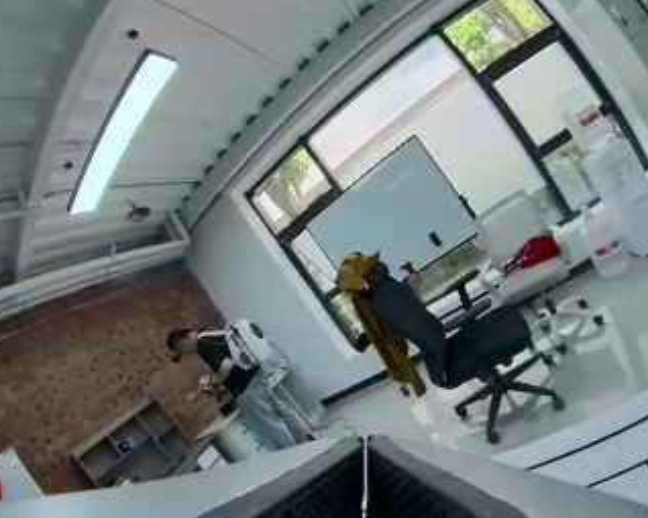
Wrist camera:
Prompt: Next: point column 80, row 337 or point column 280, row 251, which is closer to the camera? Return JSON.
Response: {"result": "point column 80, row 337"}

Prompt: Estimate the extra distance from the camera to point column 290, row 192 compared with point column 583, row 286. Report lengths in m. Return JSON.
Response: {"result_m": 1.42}

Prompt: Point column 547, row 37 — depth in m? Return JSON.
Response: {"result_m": 1.99}

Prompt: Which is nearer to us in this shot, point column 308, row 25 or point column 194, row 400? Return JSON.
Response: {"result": "point column 308, row 25"}

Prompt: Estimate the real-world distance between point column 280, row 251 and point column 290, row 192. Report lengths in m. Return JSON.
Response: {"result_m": 0.64}

